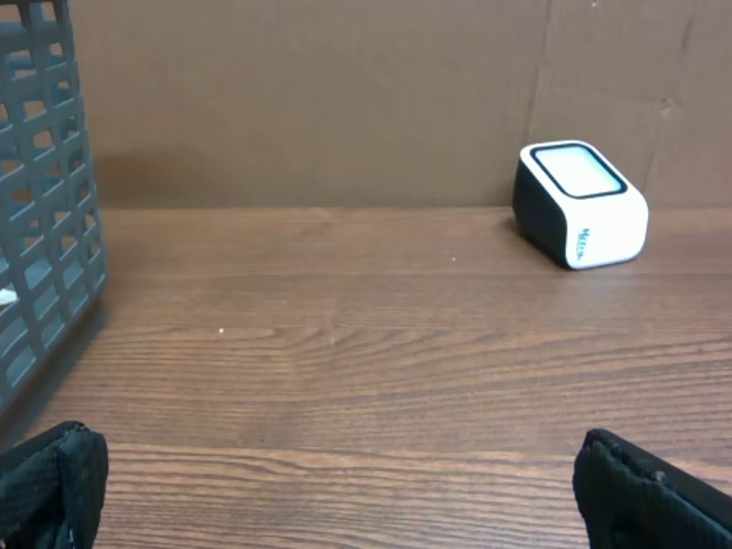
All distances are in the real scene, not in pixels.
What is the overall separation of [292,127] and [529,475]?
1.515ft

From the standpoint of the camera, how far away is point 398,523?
260mm

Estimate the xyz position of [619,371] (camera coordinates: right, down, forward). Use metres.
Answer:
(0.180, 0.069, 0.362)

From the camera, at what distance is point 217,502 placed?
0.877 ft

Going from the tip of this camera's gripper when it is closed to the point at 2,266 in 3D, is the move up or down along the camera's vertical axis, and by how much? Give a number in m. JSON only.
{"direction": "up", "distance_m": 0.038}

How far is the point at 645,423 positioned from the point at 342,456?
0.19 meters

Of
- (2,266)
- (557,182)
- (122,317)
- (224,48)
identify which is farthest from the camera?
(224,48)

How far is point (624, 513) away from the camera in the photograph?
0.08m

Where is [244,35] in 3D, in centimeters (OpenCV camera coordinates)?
(-13.5, -26.6, 54.3)

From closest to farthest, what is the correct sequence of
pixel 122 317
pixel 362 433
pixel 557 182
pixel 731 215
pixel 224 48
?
pixel 362 433 → pixel 122 317 → pixel 557 182 → pixel 224 48 → pixel 731 215

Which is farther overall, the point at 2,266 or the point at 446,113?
the point at 446,113

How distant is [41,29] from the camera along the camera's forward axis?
284 millimetres

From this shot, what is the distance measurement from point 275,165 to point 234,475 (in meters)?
0.42

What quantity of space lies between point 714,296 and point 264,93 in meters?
0.50

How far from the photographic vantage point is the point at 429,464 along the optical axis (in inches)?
11.51

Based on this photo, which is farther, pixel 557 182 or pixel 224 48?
pixel 224 48

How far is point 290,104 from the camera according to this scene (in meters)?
0.58

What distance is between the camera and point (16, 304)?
26.4 centimetres

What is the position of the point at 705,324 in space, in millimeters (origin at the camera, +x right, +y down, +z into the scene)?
(271, 40, 411)

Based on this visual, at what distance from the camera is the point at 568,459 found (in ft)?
0.97

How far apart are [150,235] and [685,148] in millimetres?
622

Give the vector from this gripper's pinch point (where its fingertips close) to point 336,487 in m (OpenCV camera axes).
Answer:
(-0.010, 0.086, 0.183)

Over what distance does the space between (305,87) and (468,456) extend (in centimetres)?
44.3

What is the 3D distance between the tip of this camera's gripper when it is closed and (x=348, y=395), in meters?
0.25

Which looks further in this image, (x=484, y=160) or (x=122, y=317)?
(x=484, y=160)

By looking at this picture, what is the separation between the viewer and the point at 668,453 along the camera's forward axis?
30.1cm

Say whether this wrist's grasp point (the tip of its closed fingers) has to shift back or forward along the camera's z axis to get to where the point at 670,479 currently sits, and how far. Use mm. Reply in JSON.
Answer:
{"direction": "back", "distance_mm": 20}
